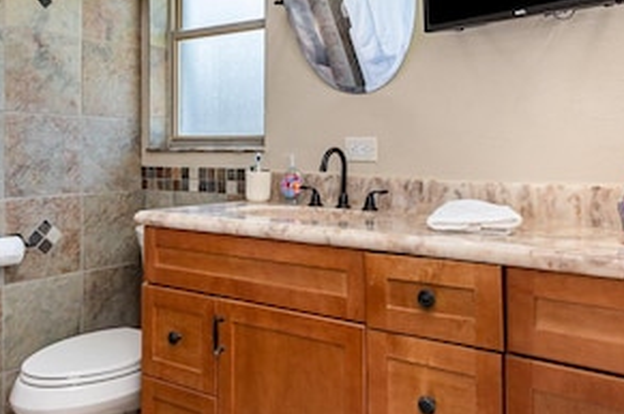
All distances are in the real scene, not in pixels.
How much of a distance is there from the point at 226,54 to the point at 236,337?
138 cm

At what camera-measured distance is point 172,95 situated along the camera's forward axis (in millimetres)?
2961

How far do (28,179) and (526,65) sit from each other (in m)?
1.96

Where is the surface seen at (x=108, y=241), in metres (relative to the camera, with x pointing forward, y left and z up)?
(2.89, 0.93, -0.15)

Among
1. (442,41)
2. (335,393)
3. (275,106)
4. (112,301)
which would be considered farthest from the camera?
(112,301)

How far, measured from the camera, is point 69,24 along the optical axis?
2.65 meters

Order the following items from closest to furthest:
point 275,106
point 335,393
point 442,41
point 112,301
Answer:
1. point 335,393
2. point 442,41
3. point 275,106
4. point 112,301

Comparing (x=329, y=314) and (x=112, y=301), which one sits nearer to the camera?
(x=329, y=314)

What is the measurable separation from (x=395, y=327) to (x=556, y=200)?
0.65 metres

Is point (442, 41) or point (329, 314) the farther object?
point (442, 41)

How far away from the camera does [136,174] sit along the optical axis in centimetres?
298

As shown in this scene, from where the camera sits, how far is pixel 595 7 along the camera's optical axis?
1721 millimetres

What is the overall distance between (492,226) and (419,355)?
15.1 inches

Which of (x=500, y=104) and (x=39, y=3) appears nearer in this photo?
(x=500, y=104)

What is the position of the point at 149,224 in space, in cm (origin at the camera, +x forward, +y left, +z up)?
(207, 53, -5)

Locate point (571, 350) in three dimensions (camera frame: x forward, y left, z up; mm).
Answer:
(1306, -520, -282)

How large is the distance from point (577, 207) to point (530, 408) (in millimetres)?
669

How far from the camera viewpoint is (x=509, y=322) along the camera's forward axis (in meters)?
1.38

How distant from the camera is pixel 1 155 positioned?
2.47 metres

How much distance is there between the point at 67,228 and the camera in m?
2.72

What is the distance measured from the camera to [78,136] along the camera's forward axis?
2.72 meters

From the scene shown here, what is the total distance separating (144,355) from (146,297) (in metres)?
0.19

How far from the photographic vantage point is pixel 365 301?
1597 millimetres
